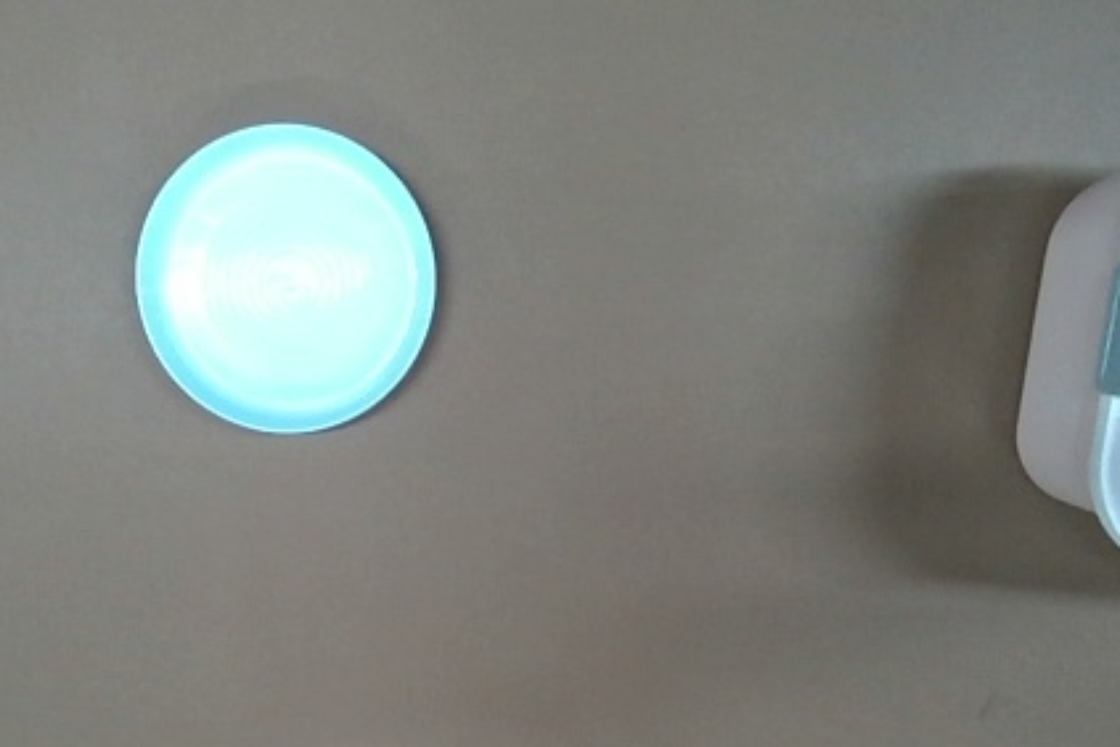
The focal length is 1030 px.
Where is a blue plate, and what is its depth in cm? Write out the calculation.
Location: (284, 266)
Opposite edges: (178, 170), (394, 386)
Span in the image = sqrt((394 - 178)^2 + (386 - 170)^2) = 305 px
True span ≈ 18.4 cm
Distance from the camera = focal length * true span / span in the image = 1030 * 18.4 / 305 = 62.1 cm
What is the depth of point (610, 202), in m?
0.630
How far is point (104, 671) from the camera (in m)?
0.694
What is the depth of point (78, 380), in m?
0.661
